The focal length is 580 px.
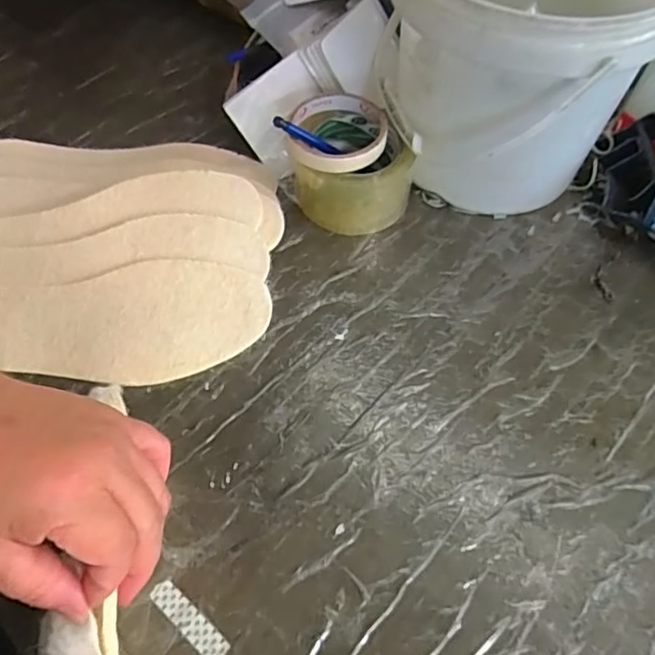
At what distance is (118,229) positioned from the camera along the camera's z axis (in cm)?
46.6

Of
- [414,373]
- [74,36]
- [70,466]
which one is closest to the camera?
[70,466]

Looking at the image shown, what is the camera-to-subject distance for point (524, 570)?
1.244 ft

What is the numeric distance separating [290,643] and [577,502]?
20.8 centimetres

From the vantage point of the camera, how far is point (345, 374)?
0.448m

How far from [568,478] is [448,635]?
0.134 meters

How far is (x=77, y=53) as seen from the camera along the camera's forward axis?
2.153 ft

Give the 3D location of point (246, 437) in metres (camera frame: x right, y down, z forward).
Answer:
(-0.058, 0.078, 0.422)

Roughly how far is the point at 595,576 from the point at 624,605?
0.067ft

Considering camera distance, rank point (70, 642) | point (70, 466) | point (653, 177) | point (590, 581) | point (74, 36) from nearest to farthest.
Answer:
point (70, 466), point (70, 642), point (590, 581), point (653, 177), point (74, 36)

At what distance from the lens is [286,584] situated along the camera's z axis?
1.220ft

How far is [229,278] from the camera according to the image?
0.460m

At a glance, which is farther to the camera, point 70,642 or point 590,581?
point 590,581

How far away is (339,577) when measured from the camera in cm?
37.4

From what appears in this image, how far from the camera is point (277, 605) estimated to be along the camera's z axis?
1.198 feet

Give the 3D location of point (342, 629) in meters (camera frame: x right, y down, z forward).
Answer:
(0.009, 0.180, 0.359)

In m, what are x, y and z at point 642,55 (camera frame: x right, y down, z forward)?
(0.214, -0.185, 0.388)

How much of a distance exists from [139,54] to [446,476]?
0.590 metres

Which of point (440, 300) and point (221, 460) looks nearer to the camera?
point (221, 460)

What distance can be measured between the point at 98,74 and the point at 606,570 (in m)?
0.667

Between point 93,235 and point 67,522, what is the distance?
0.942ft

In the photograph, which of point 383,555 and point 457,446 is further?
point 457,446

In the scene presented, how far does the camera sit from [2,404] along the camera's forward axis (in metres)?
0.254
